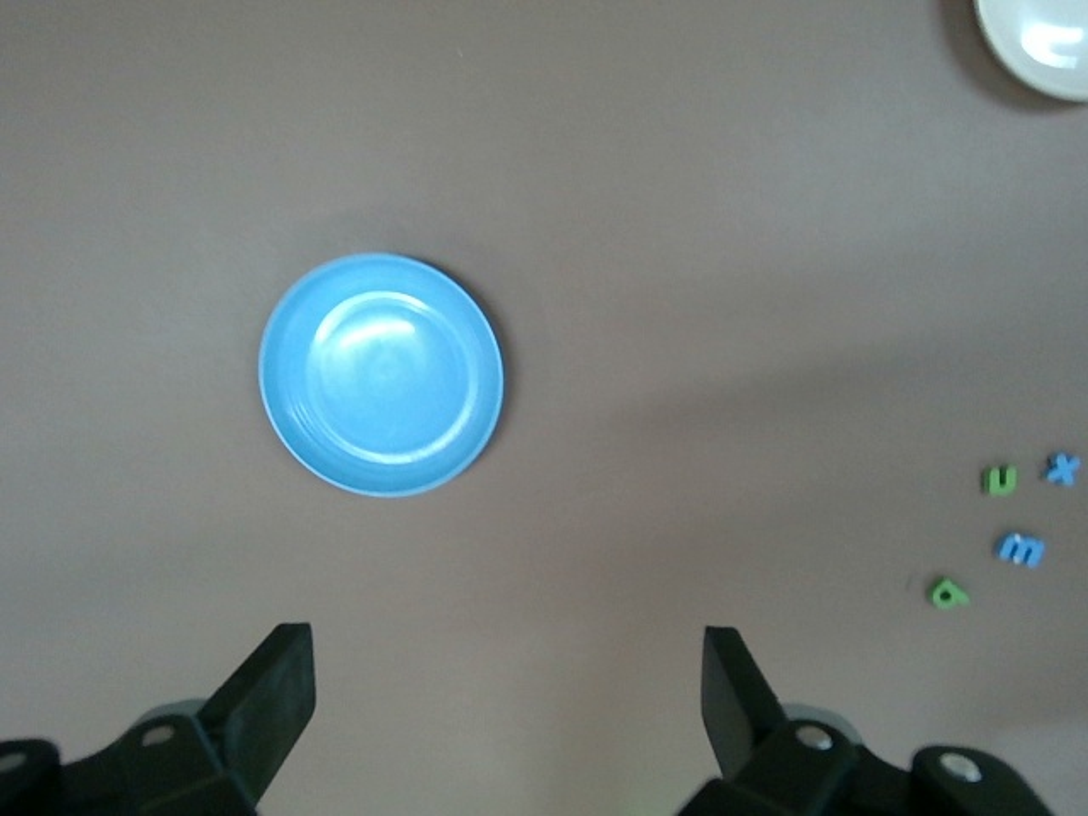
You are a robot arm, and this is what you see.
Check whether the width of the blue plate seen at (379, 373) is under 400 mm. yes
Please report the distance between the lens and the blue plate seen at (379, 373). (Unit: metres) 0.557 m
